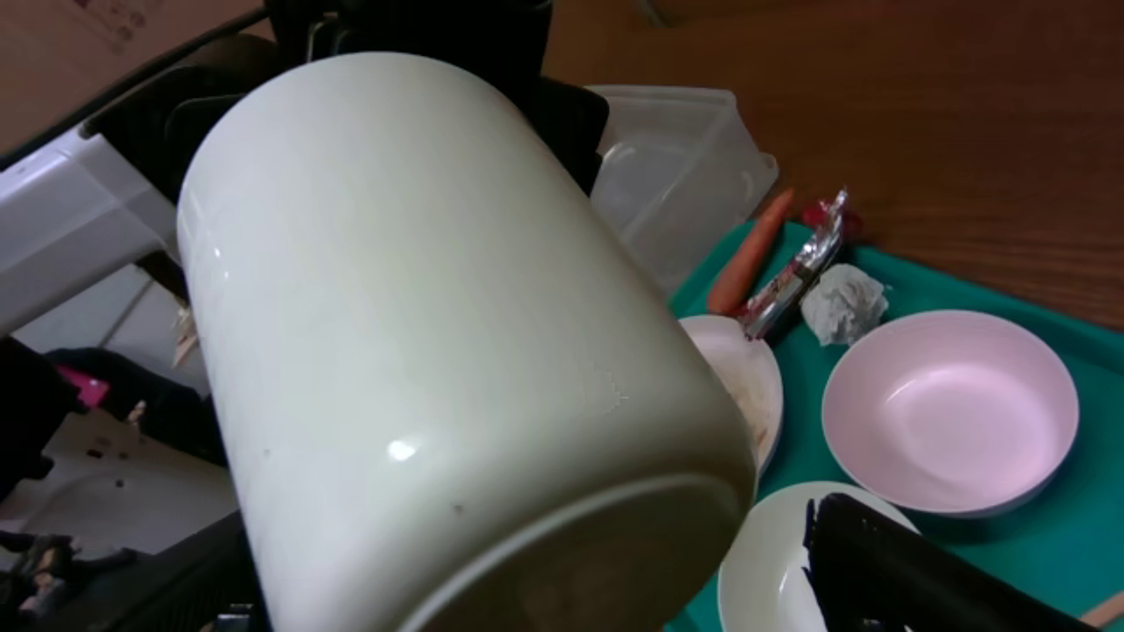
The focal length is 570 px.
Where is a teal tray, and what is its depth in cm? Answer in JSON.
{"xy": [1047, 546], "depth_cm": 28.4}
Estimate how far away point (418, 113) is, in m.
0.089
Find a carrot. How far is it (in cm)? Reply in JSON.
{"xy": [740, 272], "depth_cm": 49.3}
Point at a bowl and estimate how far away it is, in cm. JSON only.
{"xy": [951, 395], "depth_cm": 34.4}
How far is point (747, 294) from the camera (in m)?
0.505
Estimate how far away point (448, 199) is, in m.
0.077
